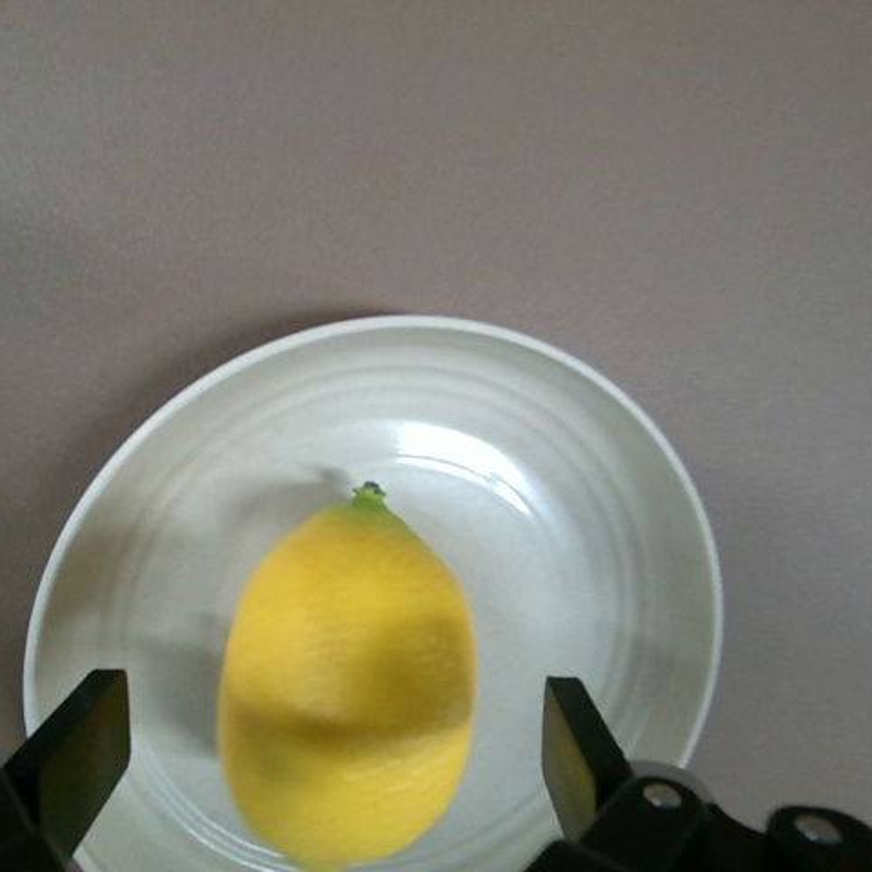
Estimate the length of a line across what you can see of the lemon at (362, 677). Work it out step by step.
Real size ≈ 5.9 cm
Edges: (222, 677), (475, 677)
Size in the image = 475 - 222 = 253 px
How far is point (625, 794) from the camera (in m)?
0.106
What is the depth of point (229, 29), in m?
0.179
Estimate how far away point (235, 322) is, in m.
0.191
